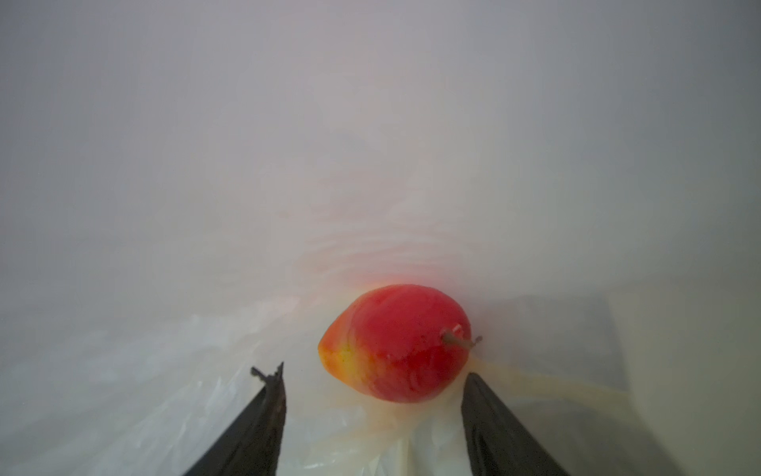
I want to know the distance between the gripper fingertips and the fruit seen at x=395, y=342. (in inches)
0.7
